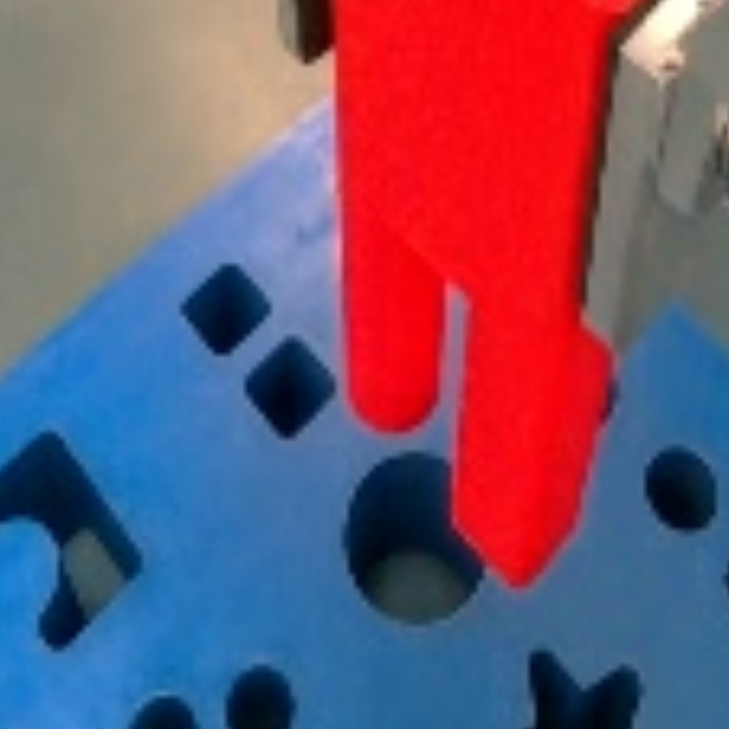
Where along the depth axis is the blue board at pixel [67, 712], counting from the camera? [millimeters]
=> roughly 276 mm
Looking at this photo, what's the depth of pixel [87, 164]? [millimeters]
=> roughly 431 mm
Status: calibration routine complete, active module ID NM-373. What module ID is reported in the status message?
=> NM-373
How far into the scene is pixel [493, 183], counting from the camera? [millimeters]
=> roughly 131 mm
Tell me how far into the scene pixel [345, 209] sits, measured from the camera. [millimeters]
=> roughly 166 mm
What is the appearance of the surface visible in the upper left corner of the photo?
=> It is a plain, greyish-beige surface.
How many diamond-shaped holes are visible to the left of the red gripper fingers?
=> There are two diamond-shaped holes.
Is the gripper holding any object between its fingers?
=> No object is visibly held.
